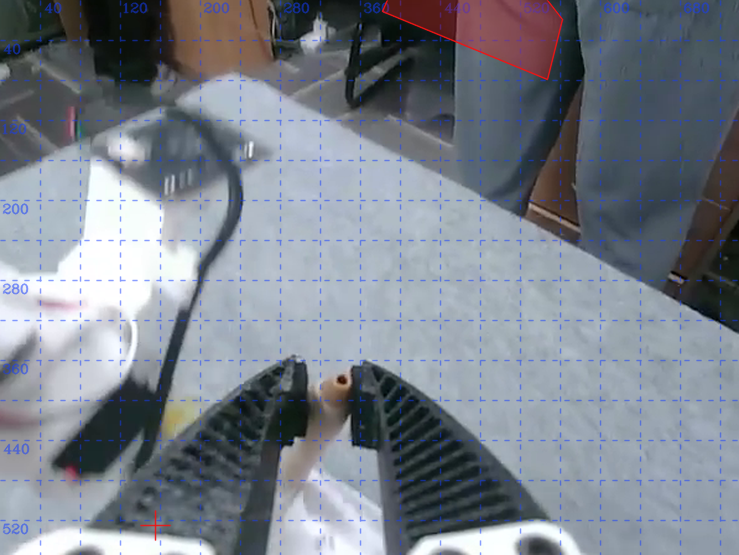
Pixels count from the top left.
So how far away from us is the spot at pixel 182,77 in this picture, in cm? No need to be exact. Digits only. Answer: 202
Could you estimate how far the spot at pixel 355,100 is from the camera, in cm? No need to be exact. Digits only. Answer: 186
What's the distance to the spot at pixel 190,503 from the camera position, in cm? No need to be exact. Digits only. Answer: 8
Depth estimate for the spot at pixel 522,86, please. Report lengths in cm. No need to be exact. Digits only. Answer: 72
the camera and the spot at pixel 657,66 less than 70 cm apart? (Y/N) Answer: Y
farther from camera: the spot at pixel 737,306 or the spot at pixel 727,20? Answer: spot at pixel 737,306
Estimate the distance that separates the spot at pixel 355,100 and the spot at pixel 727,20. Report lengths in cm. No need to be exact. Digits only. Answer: 143
